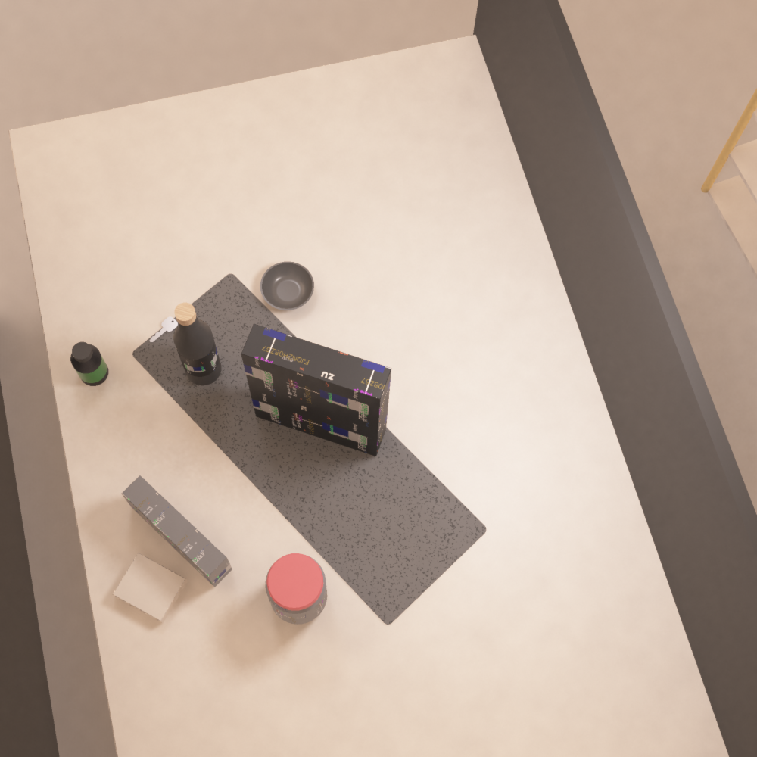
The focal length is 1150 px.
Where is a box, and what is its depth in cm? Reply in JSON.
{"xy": [150, 587], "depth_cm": 175.5}
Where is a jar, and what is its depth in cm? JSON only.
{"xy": [297, 588], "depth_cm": 165.9}
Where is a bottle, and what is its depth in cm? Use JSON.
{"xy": [88, 364], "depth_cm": 182.4}
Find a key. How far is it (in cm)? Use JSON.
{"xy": [166, 328], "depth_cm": 192.8}
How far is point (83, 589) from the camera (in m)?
2.466
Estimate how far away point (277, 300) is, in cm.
195.1
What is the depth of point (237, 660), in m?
1.741
